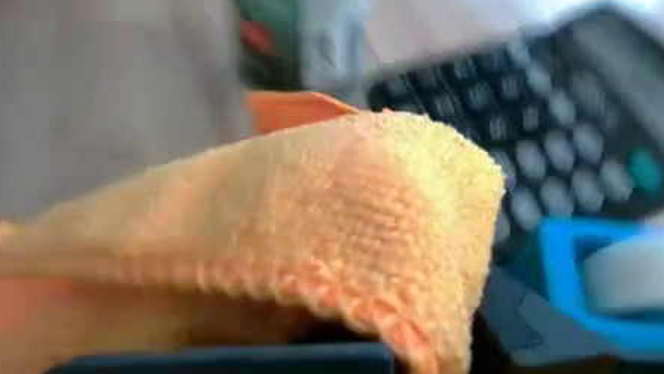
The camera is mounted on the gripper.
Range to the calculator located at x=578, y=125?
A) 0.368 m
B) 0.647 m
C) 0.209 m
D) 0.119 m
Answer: C
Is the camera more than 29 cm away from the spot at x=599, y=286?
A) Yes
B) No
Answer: B
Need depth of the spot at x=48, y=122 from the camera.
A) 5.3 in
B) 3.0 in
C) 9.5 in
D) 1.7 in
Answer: C
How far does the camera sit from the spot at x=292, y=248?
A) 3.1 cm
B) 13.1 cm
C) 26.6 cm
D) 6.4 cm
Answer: D
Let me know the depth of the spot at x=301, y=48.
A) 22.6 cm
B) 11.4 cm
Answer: A
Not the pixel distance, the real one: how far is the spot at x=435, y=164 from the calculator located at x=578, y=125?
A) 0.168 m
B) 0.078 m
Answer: A
